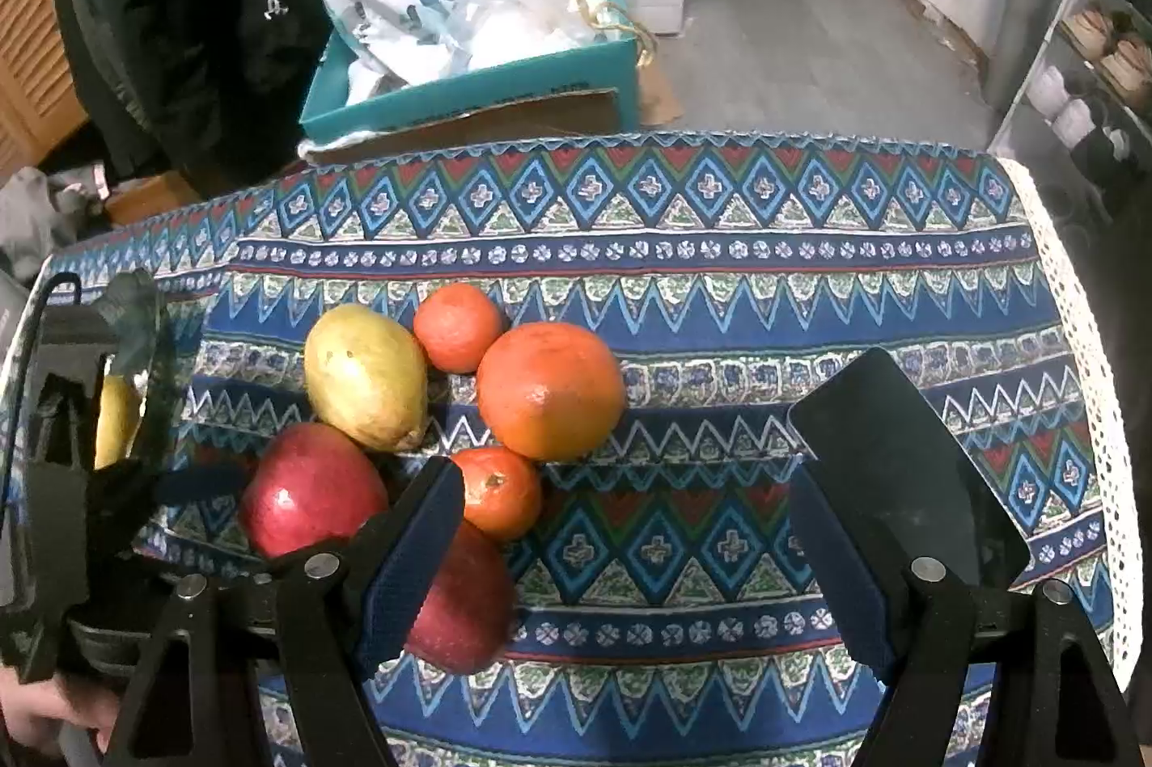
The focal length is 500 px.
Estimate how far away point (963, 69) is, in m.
1.015
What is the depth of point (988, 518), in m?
0.202
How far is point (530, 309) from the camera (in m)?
0.279
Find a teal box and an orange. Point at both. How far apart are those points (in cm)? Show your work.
Teal box: at (595, 67), depth ≈ 43.0 cm
Orange: at (550, 388), depth ≈ 20.3 cm
Gap across the image ≈ 28.0 cm
Depth gap = 43.0 - 20.3 = 22.7 cm
Straight-line distance = √(gap across the image² + depth gap²) = √(28.0² + 22.7²) = 36.0 cm
